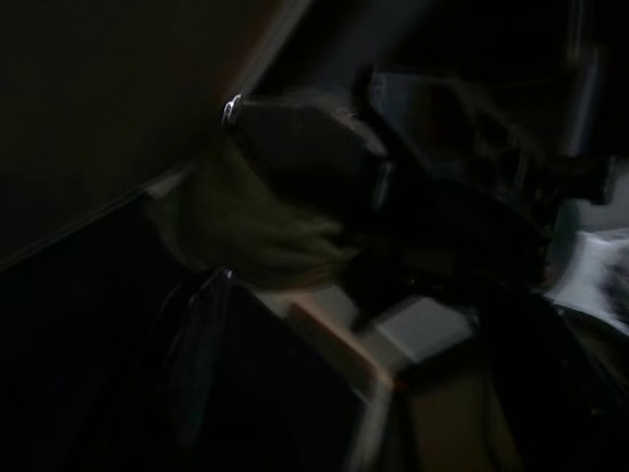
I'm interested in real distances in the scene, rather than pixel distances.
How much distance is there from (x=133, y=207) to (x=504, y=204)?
0.938 metres

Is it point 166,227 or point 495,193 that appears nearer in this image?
point 495,193

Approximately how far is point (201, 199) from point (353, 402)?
23.63 inches

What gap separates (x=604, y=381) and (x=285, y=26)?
916 millimetres

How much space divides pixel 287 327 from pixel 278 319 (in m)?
0.031

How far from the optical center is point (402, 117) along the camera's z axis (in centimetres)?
8.3

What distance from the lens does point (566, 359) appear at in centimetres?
7.1

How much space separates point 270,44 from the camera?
0.849m

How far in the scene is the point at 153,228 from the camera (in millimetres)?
894

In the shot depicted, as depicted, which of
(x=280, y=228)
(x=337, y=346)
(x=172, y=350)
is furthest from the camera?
(x=337, y=346)

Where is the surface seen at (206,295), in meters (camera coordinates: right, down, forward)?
(-0.025, 0.014, 0.092)

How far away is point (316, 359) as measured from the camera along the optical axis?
99.2cm

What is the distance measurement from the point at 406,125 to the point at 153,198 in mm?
918

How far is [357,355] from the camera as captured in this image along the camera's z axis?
1.092 m

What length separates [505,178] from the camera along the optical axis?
93 mm

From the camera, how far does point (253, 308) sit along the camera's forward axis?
96.8 centimetres

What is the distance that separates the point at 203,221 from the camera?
2.802 feet

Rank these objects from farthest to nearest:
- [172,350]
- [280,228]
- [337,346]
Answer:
[337,346]
[280,228]
[172,350]

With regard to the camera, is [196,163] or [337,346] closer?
[196,163]

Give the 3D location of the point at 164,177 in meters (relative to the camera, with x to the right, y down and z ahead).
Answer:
(-0.346, -0.124, 0.908)

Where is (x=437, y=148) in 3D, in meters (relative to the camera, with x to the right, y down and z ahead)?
(0.026, -0.018, 0.086)

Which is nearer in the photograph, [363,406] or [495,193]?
[495,193]

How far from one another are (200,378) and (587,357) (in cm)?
7.4
